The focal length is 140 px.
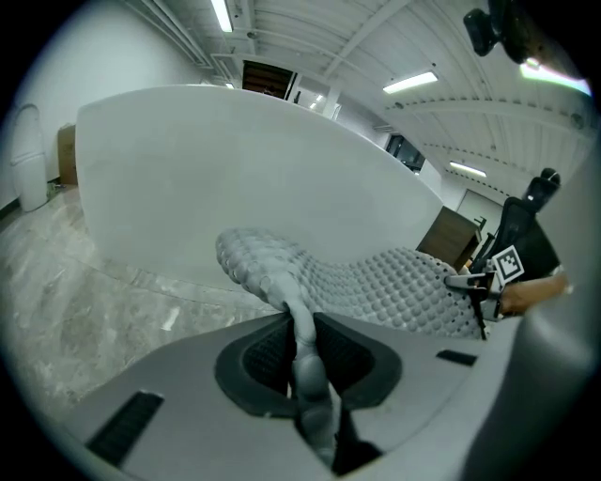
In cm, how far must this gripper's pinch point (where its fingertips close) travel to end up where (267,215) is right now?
28.0

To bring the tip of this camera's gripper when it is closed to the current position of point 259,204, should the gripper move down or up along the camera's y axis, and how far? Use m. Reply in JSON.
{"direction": "up", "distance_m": 0.143}

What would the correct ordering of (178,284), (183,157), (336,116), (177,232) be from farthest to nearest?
1. (336,116)
2. (178,284)
3. (177,232)
4. (183,157)

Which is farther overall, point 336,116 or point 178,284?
point 336,116

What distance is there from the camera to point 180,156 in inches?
8.81

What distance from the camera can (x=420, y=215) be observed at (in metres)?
0.429

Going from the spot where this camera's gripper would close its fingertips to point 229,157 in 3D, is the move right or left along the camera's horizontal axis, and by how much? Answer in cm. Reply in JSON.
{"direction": "left", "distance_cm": 16.2}

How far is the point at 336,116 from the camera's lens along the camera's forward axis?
6.756 meters

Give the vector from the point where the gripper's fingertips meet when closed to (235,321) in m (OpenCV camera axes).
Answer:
(-0.219, 0.196, 0.275)

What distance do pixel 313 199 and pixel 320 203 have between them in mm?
23

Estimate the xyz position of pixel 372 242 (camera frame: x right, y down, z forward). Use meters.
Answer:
(0.239, 0.003, 0.460)

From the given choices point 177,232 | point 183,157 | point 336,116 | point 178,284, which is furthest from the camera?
point 336,116

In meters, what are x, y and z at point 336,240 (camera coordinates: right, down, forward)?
(0.103, -0.003, 0.427)

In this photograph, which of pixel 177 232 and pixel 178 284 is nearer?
pixel 177 232

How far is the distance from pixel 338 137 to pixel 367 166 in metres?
0.104

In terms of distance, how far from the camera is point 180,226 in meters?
0.311

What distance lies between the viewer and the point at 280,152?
0.882ft

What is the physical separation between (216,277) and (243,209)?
0.872 feet

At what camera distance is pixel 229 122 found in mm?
215

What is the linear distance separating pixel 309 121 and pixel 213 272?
0.493 meters

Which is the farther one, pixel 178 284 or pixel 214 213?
pixel 178 284

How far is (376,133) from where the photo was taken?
7.416 metres

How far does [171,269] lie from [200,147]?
1.294ft

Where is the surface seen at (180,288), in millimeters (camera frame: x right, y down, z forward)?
(-420, 162, 386)

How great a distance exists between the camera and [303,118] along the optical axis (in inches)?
9.25

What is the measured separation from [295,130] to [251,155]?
0.106 m

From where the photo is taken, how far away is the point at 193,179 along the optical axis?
0.259 metres
